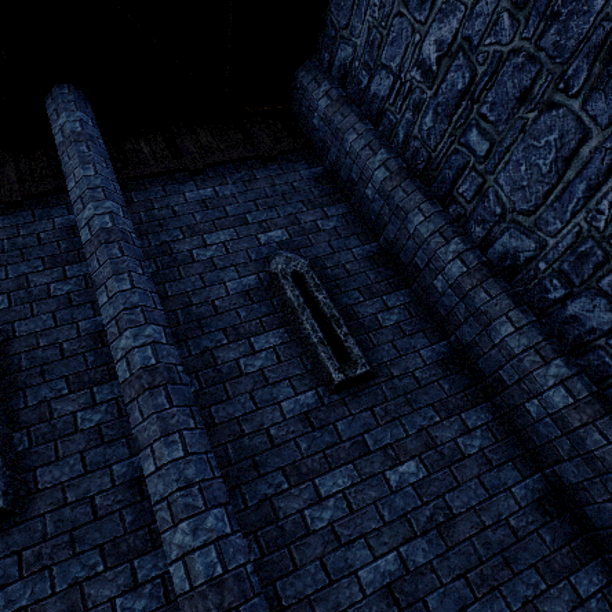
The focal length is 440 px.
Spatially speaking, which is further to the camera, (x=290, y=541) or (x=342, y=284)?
(x=342, y=284)

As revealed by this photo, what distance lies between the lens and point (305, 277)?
506 cm

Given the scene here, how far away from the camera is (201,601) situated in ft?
8.64

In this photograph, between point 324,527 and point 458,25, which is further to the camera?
point 458,25

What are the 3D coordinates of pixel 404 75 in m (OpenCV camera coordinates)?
(1.08, -2.60, 5.03)

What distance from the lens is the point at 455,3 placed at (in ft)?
13.9

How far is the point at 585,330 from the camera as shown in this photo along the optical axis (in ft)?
13.4

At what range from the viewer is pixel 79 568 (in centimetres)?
320

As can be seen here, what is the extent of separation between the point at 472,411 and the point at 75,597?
383cm

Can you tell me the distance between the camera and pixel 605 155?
11.6ft

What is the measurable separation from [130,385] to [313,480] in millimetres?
1805

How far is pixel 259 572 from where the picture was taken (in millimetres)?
3467

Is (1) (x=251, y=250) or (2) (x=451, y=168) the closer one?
(2) (x=451, y=168)

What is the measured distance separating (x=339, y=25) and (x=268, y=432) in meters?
5.18

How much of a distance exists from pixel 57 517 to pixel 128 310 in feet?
5.62

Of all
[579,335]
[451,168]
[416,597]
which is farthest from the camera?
[451,168]

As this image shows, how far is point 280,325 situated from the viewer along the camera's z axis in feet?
15.5

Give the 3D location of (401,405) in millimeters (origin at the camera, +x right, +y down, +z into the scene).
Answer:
(926, 990, 4531)

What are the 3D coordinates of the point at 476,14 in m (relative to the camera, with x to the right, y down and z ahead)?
(1.51, -2.63, 4.08)

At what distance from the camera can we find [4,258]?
447 cm

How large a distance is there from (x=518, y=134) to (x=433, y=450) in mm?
2968

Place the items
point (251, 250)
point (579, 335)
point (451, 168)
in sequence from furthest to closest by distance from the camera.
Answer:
point (251, 250) > point (451, 168) > point (579, 335)

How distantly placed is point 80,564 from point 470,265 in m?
4.38
